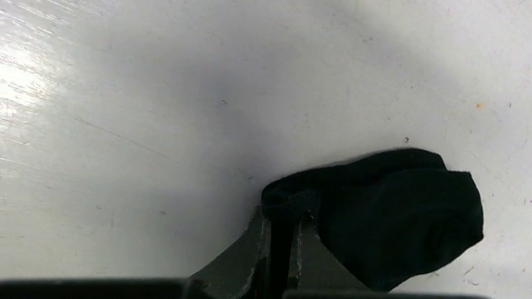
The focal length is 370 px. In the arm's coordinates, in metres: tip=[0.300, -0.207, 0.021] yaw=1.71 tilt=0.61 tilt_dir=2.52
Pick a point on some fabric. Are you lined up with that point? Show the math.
Fabric: at (394, 215)
Spot straight below the gripper: (275, 201)
Error right in the picture ≈ 0.055 m
Error up in the picture ≈ -0.014 m
Picture right, in the arm's axes = (cos(yaw), sin(yaw)) = (cos(1.71), sin(1.71)) = (-0.139, 0.990)
Picture up, in the arm's axes = (-sin(yaw), cos(yaw)) = (-0.990, -0.139)
Move = error right × picture right + error up × picture up = 0.055 × (-0.139, 0.990) + (-0.014) × (-0.990, -0.139) = (0.006, 0.056) m
Goal = tip + move = (0.300, -0.207) + (0.006, 0.056) = (0.306, -0.151) m
Distance to move = √(0.006² + 0.056²) = 0.056 m
Lined up (within 0.02 m)? 0.056 ≥ 0.02, so no
